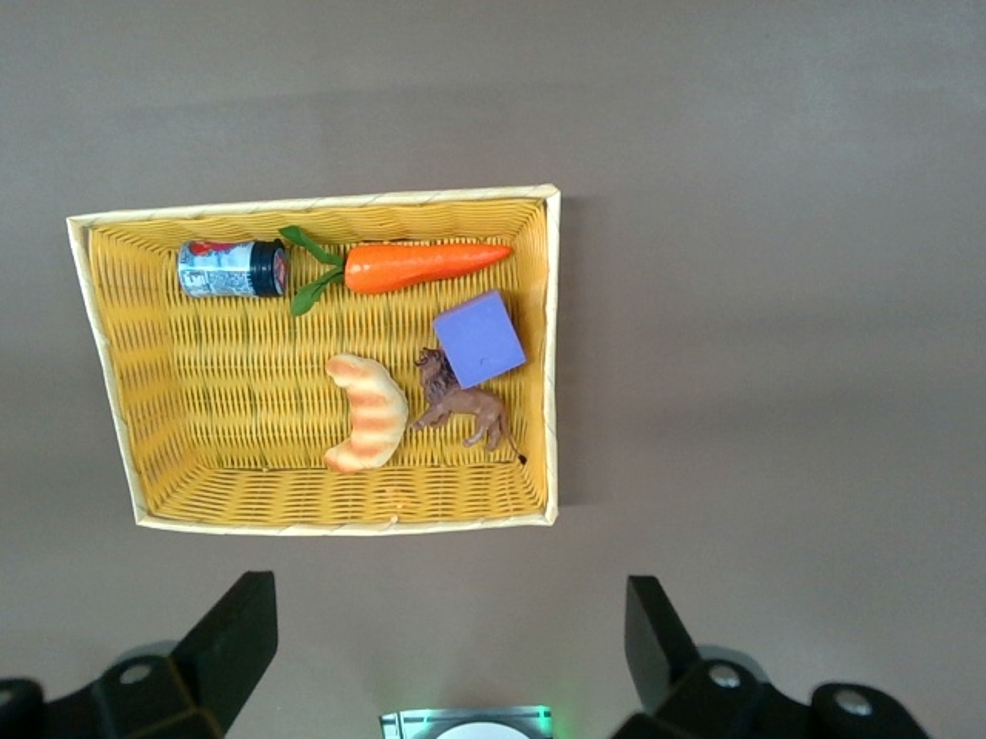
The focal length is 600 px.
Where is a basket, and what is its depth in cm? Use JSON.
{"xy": [227, 407], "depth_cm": 57.4}
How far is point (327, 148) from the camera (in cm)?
51.5
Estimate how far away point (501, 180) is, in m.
0.52
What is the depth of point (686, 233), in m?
0.53
